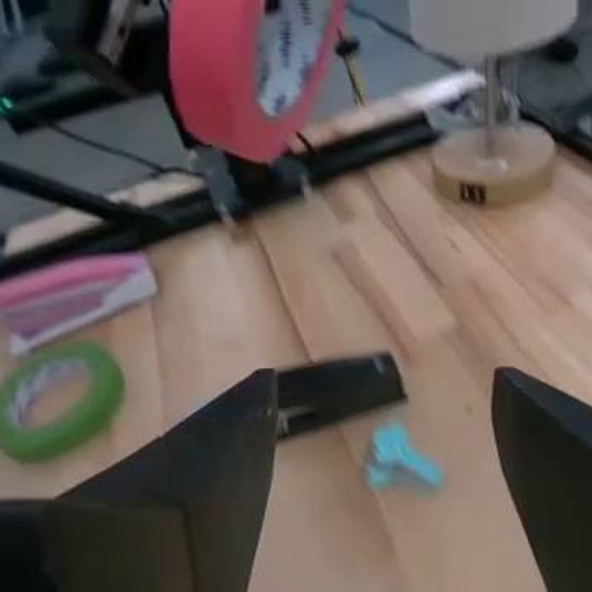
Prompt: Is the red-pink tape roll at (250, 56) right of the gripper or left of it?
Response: left

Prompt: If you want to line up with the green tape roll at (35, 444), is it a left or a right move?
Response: left

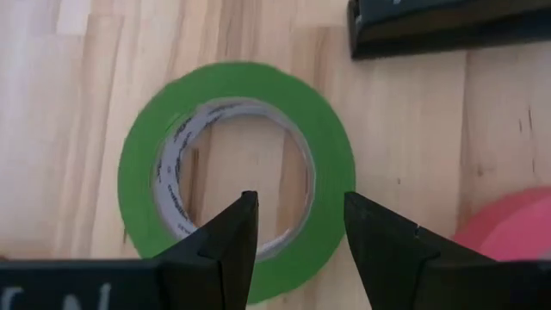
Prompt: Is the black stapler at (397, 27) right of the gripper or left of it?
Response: right

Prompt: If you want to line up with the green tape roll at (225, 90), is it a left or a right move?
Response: left

